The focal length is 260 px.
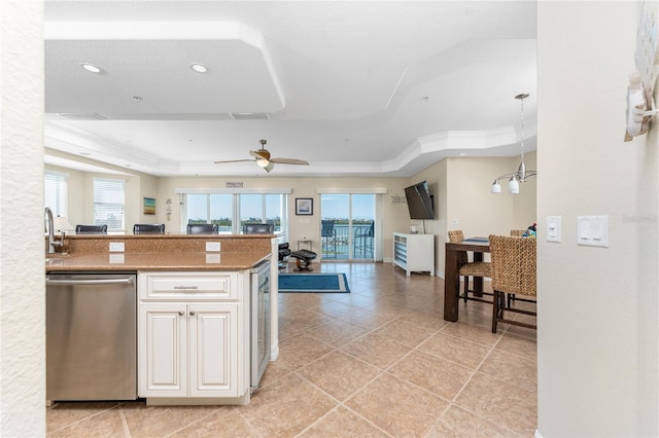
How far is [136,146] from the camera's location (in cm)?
516

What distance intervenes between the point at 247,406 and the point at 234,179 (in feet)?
20.8

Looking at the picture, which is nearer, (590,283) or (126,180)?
(590,283)

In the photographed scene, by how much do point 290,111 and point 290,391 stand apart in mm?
2761

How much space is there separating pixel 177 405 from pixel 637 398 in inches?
86.0

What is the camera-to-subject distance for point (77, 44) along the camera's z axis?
1720 millimetres

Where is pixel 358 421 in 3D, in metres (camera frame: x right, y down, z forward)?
(0.17, 1.17, 1.50)

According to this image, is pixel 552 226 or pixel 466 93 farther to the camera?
pixel 466 93

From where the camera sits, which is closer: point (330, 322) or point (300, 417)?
point (300, 417)

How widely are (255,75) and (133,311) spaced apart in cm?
189

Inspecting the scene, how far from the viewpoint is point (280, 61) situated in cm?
210

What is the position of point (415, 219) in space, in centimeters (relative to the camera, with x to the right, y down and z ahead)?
(209, 1, 627)

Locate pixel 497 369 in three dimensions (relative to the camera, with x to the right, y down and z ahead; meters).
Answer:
(1.29, 1.16, 1.98)

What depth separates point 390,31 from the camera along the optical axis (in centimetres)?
172

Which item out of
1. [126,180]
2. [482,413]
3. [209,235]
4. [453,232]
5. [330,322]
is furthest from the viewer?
[126,180]

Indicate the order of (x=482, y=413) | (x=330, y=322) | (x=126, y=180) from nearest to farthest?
(x=482, y=413) < (x=330, y=322) < (x=126, y=180)

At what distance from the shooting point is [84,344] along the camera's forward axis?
156 cm

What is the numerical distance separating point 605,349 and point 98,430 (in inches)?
98.1

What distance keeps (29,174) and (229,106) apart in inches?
98.5

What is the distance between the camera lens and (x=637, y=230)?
89cm

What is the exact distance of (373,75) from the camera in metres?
2.27

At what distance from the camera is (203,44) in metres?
1.74

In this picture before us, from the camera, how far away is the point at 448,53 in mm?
2137
